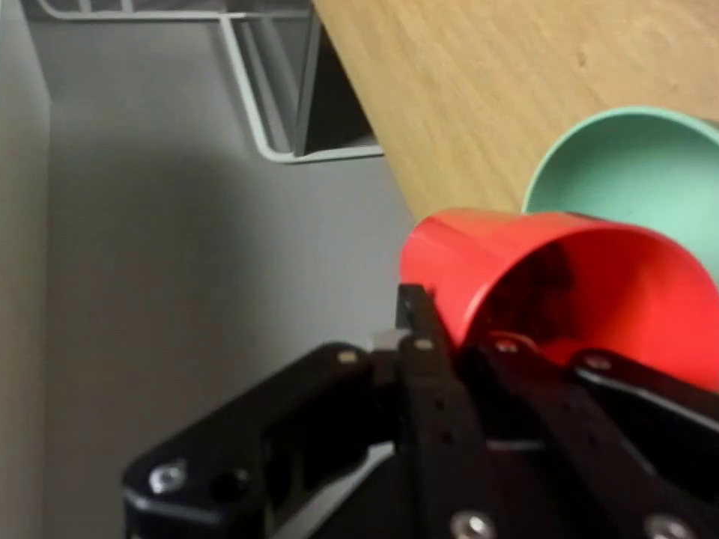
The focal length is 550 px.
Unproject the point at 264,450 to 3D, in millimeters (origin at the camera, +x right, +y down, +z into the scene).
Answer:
(-16, 31, 93)

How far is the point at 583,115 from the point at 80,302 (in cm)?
70.5

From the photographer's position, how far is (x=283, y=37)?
3.406 ft

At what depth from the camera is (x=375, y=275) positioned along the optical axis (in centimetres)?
92.8

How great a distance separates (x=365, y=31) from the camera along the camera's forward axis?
2.223ft

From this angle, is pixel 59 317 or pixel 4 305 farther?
pixel 59 317

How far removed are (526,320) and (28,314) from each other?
2.211 feet

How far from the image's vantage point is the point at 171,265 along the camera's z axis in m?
0.852

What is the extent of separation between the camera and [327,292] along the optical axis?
0.887 metres

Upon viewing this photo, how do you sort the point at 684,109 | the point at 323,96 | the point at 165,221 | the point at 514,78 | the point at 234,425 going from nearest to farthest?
the point at 234,425 < the point at 684,109 < the point at 514,78 < the point at 165,221 < the point at 323,96

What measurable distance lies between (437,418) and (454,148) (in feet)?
1.529

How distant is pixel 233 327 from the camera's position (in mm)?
816

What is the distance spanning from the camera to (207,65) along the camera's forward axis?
3.812 feet

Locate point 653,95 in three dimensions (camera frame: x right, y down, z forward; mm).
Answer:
(163, -97, 318)

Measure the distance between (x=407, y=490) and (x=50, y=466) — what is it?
720 mm

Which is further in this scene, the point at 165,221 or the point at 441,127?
the point at 165,221

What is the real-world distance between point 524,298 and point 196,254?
2.447 feet

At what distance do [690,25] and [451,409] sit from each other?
287mm

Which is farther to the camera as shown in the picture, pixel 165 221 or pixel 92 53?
pixel 92 53

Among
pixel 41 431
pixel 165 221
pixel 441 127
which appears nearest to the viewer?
pixel 441 127

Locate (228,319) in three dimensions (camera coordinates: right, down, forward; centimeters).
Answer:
(-19.8, 7.6, 82.0)

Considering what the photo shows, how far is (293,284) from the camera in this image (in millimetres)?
882

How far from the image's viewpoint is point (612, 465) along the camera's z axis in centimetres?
8.5
